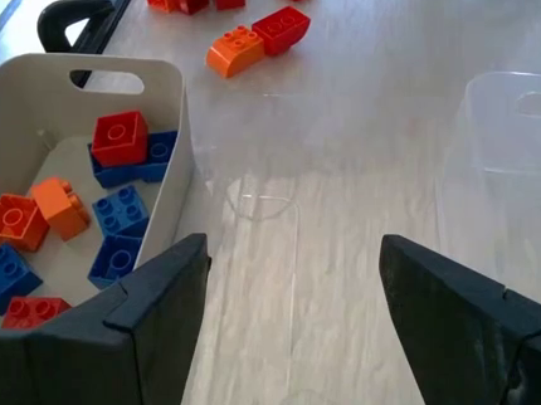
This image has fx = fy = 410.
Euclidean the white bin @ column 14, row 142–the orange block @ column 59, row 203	7 centimetres
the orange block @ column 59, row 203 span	4 centimetres
